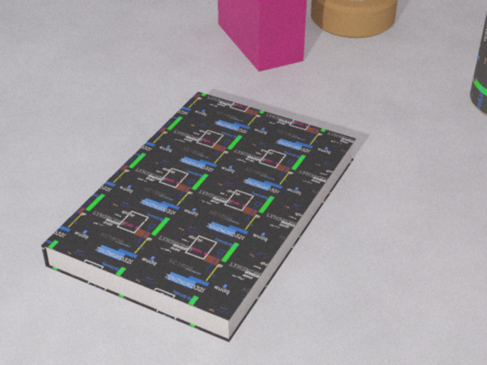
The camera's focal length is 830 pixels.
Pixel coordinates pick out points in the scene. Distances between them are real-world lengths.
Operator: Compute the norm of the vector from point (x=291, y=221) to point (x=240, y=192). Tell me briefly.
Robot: 5.0 centimetres or so.
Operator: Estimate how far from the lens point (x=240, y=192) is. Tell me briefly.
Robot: Roughly 63.3 centimetres from the viewpoint.
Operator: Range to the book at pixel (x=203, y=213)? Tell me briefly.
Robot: Maybe 61.4 centimetres.
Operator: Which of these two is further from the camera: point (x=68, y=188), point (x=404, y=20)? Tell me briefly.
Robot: Farther: point (x=404, y=20)
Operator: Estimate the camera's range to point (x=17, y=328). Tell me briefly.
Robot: Around 55.9 centimetres.
